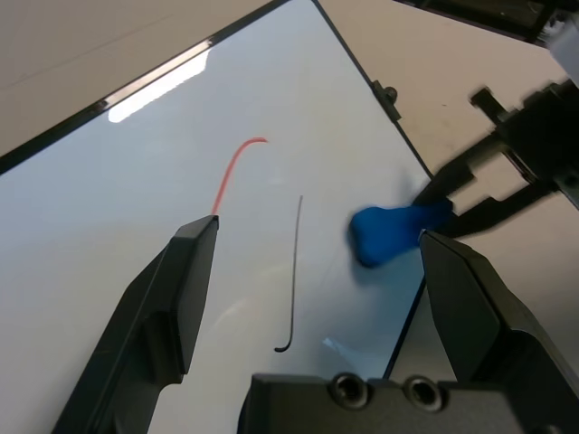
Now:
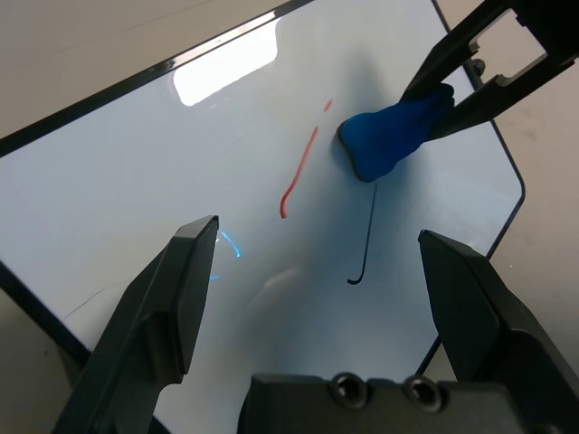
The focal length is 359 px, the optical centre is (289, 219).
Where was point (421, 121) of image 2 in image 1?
moved
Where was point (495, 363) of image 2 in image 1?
on the gripper
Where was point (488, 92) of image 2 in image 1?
moved
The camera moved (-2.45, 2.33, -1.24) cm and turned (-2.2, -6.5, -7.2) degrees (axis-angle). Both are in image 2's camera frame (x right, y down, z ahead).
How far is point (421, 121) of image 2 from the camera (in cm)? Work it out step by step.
Same point in image 1: it moved, so can't triangulate
Depth: about 21.7 cm
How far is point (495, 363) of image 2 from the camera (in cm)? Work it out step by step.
Same point in image 1: it moves with the camera, so can't triangulate
Depth: about 8.3 cm
